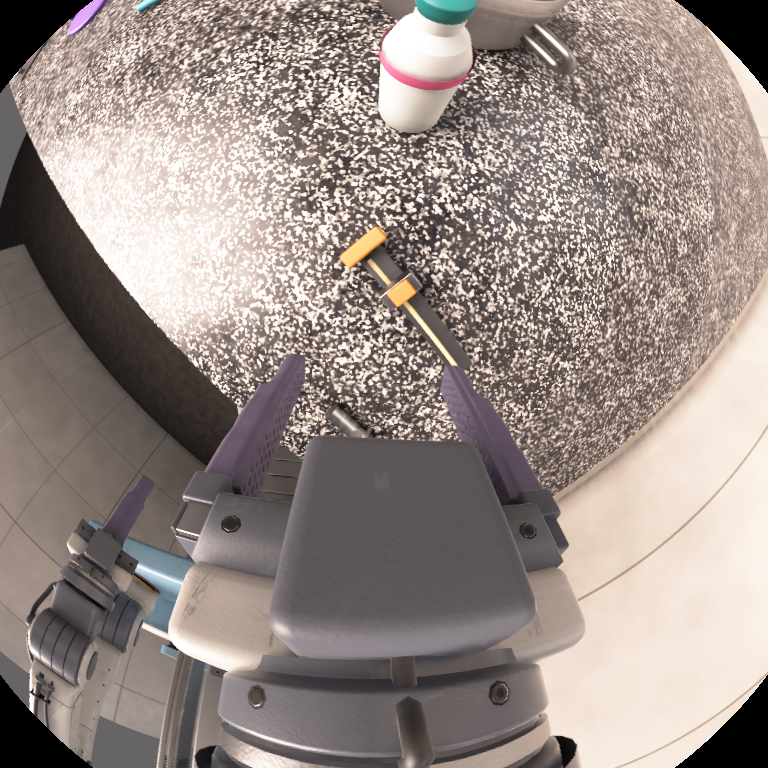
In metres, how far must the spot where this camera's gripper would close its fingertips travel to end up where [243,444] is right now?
0.094

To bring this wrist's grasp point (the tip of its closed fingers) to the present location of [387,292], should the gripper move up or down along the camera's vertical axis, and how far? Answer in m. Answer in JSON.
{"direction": "up", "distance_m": 0.074}

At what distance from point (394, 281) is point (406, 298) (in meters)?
0.027

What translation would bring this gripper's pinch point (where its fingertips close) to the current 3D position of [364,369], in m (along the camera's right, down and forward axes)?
(-0.016, -0.009, 0.157)

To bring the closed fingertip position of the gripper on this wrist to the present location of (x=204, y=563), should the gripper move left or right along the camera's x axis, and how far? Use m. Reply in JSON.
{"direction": "left", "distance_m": 0.031}

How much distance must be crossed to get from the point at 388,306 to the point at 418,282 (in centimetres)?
3.5

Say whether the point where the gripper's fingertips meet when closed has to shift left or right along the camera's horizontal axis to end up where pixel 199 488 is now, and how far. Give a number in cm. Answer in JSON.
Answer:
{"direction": "left", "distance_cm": 4.6}

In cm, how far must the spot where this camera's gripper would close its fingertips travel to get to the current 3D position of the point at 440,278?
16.3

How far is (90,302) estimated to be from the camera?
0.989 meters

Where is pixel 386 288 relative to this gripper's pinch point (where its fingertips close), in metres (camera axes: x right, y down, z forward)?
(0.008, -0.082, 0.091)

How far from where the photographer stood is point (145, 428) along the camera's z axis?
1.276 metres

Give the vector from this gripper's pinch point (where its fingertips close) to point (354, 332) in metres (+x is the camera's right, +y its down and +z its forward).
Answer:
(-0.026, -0.048, 0.136)

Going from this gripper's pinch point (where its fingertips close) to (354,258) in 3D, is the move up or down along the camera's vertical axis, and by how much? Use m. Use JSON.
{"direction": "up", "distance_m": 0.102}

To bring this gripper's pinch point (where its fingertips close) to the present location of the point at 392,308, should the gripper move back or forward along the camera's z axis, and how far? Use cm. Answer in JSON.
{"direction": "forward", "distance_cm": 8.9}

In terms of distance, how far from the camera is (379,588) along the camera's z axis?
0.086 feet

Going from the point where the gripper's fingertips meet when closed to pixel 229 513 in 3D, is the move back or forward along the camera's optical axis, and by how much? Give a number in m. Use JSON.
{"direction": "back", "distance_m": 0.114}

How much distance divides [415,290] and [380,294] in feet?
0.110

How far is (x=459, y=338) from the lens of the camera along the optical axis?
1.021 feet

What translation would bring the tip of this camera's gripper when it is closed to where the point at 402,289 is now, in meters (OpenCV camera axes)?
(0.021, -0.075, 0.072)

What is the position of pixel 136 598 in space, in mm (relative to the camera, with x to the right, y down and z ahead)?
(-437, 379, 274)
